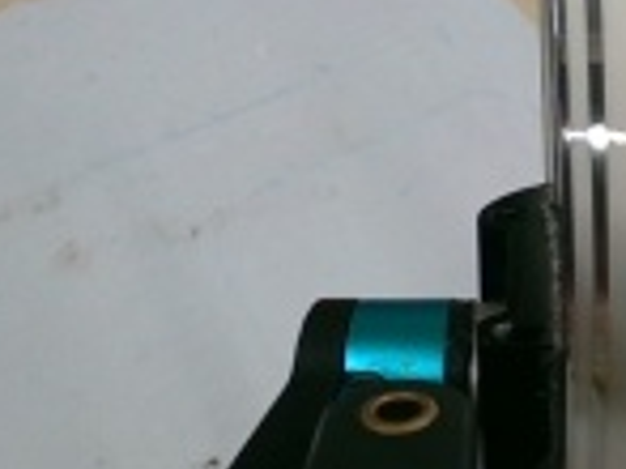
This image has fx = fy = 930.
The point at <364, 83> lies at roughly 493 mm from the camera.
Comparing how far the point at <317, 270> and the point at <57, 83> are from the camera, the farther is the point at <57, 83>.
Looking through the camera, the point at <283, 219> is about 448 mm away.
Seen from the camera, the point at <223, 313> lies at a depth of 423 mm.
